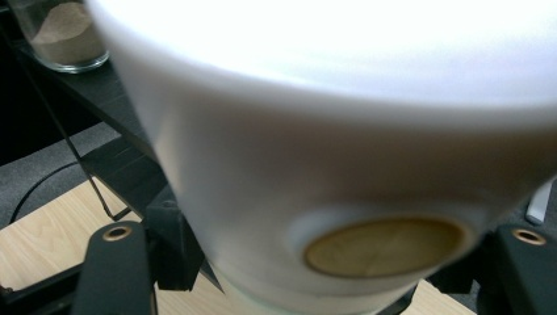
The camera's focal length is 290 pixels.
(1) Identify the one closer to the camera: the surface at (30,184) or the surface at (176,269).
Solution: surface at (176,269)
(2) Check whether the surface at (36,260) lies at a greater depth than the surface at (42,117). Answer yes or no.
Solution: No.
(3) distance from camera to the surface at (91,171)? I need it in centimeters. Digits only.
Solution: 38.4
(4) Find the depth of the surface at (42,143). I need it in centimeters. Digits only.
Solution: 119.7
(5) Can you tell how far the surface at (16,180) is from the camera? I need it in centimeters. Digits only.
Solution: 115.9
